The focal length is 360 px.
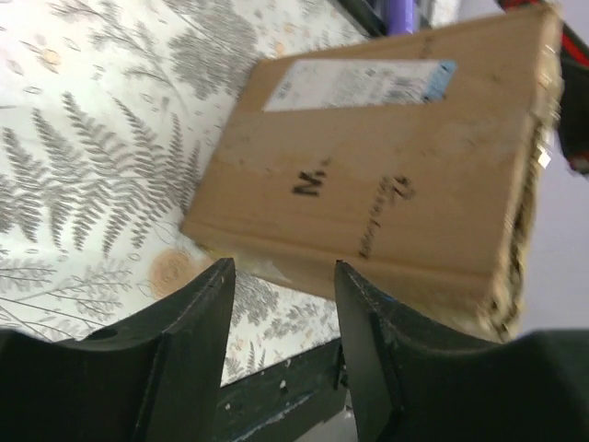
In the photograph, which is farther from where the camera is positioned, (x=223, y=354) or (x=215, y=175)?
(x=215, y=175)

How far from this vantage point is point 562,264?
0.678 meters

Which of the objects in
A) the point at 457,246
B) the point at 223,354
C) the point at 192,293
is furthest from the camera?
the point at 457,246

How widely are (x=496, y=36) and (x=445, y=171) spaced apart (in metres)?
0.081

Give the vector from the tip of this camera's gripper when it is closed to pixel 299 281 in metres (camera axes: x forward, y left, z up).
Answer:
(0.083, -0.009, -0.019)

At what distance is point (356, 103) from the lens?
223 millimetres

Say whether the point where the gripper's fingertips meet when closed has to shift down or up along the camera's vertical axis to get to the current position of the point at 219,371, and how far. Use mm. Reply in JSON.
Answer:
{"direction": "down", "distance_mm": 30}

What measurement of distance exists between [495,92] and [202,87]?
200 mm

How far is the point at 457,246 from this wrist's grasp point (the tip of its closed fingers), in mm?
78

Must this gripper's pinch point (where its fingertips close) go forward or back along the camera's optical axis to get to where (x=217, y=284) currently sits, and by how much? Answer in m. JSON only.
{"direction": "back", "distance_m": 0.036}

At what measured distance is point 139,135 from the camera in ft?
0.793

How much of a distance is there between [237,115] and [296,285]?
14.6cm

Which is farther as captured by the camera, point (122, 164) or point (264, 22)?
point (264, 22)

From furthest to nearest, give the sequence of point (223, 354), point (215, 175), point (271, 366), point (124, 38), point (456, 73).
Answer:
point (271, 366), point (215, 175), point (124, 38), point (456, 73), point (223, 354)

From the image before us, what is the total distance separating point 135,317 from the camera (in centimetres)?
8.7

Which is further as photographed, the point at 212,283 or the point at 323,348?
the point at 323,348

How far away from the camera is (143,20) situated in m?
0.232

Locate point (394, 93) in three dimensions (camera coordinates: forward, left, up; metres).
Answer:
(0.210, -0.063, 0.076)

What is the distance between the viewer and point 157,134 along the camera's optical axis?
0.252 m

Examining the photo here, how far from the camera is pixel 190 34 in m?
0.261

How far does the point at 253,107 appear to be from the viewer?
0.285 metres

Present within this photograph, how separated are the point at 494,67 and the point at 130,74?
213mm

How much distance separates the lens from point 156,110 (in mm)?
249

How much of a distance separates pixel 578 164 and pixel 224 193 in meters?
0.276

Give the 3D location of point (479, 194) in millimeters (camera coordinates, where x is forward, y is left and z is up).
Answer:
(161, -87, 13)

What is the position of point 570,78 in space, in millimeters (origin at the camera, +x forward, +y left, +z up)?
(281, -223, 114)

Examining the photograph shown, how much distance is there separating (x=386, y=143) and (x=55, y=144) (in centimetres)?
18.7
